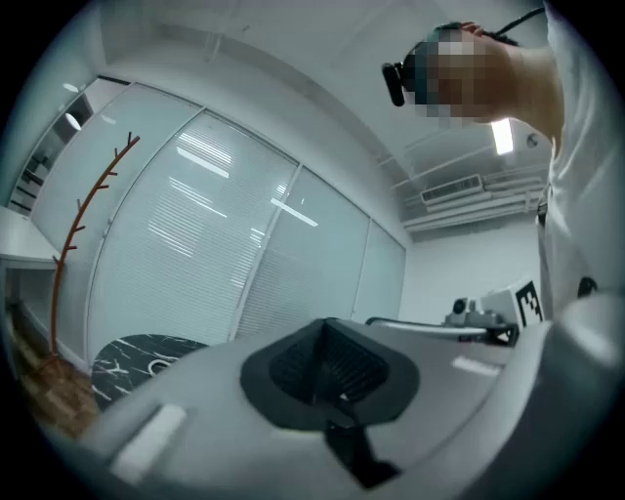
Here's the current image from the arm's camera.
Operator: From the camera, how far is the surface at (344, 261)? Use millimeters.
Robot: Estimated at 1532 mm.
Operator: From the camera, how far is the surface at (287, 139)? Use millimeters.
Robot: Estimated at 1276 mm.
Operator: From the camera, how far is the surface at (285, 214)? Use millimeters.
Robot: Estimated at 1225 mm.
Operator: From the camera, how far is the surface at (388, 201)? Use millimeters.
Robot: Estimated at 2164 mm.
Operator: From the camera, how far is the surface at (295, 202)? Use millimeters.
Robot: Estimated at 1284 mm.
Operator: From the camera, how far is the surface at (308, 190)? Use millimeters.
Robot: Estimated at 1374 mm.
